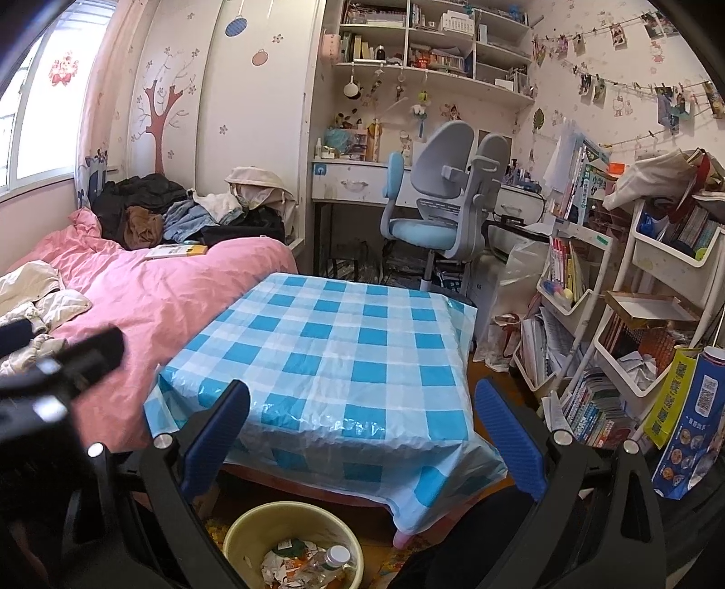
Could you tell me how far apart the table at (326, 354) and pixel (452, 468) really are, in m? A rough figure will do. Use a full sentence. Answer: Between the table at (326, 354) and pixel (452, 468), the distance is 0.28 meters.
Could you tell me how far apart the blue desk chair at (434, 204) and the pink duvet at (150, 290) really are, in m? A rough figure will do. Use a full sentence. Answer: Between the blue desk chair at (434, 204) and the pink duvet at (150, 290), the distance is 0.95 meters.
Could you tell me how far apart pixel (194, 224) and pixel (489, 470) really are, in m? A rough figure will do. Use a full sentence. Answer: Between pixel (194, 224) and pixel (489, 470), the distance is 1.24 meters.
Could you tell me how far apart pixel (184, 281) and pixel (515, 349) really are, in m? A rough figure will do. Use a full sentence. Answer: Between pixel (184, 281) and pixel (515, 349), the distance is 1.19 meters.
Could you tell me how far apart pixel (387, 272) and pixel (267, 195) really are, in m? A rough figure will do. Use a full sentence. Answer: Between pixel (387, 272) and pixel (267, 195), the distance is 0.85 meters.
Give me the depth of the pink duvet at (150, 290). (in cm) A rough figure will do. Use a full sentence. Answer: Relative to the camera, the pink duvet at (150, 290) sits at a depth of 54 centimeters.
